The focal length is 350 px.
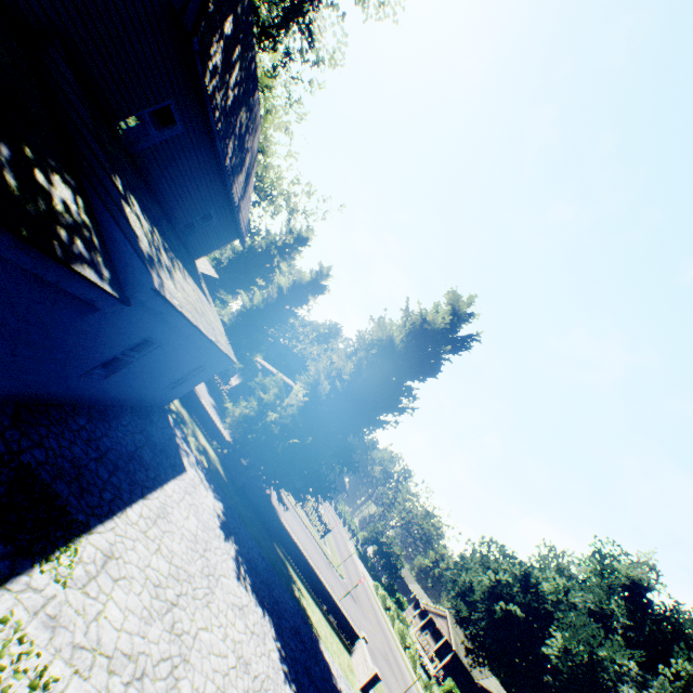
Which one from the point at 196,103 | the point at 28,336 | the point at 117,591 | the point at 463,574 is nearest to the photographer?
the point at 28,336

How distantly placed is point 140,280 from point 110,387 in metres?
4.60

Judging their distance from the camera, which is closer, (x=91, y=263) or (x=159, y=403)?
(x=91, y=263)

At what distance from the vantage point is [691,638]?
27422mm

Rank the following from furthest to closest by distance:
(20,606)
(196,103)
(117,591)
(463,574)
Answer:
(463,574), (196,103), (117,591), (20,606)

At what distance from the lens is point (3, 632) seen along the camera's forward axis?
4070 millimetres

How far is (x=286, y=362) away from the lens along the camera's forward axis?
159 ft

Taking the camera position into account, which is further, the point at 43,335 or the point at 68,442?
the point at 68,442

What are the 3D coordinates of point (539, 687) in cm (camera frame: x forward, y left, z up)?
(2773, -1547, -2726)

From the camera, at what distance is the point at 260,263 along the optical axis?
58469 mm

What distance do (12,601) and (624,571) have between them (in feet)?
136

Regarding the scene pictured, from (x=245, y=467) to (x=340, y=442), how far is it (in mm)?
4708

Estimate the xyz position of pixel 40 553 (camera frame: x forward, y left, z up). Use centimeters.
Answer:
(511, 451, -306)

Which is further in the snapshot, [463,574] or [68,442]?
[463,574]

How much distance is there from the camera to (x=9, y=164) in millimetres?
3723

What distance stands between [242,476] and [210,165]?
536 inches

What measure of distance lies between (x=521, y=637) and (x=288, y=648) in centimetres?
2832

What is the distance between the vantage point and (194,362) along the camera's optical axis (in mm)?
11688

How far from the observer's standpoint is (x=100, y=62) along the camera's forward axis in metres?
7.16

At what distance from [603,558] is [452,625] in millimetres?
23361

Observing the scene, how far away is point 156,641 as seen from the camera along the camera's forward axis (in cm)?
614

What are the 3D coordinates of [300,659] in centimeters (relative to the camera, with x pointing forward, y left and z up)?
(1127, 150, -1019)

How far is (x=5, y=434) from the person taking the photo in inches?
234
